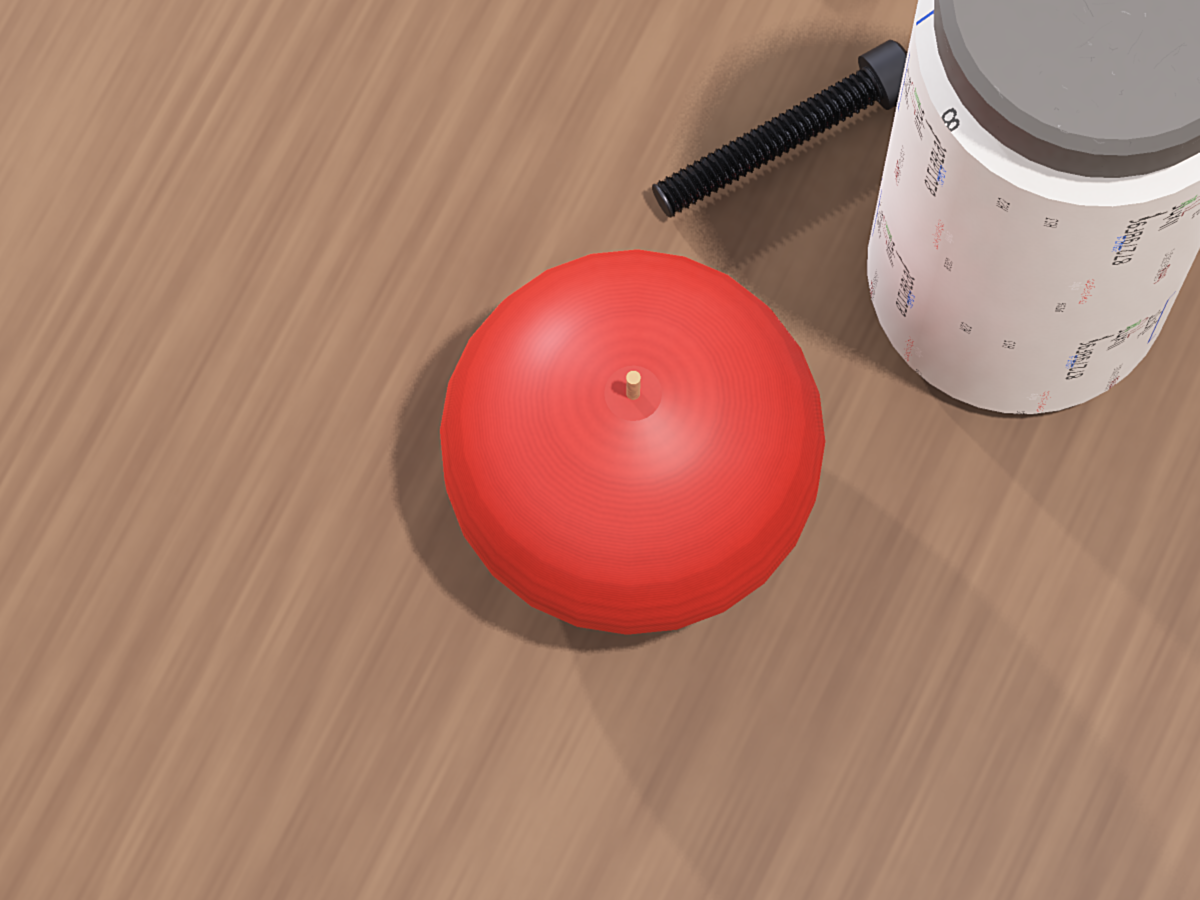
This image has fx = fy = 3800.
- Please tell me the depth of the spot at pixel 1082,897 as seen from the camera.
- 73.0 cm
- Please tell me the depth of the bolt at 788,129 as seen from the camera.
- 76.2 cm
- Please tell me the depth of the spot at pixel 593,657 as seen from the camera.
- 74.3 cm
